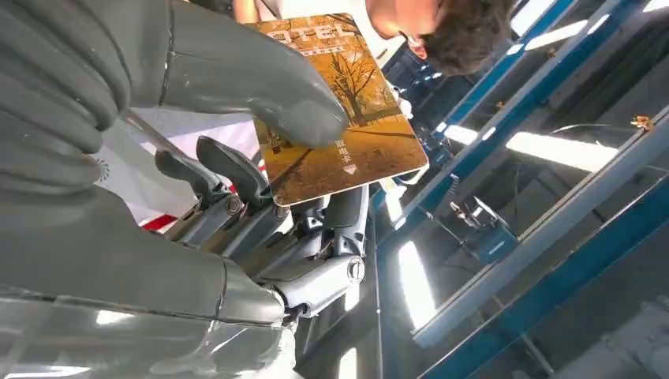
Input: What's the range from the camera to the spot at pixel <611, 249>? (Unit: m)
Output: roughly 1.82 meters
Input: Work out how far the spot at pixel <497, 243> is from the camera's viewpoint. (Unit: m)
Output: roughly 2.11 meters
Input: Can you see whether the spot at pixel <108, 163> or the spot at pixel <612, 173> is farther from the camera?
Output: the spot at pixel <612, 173>
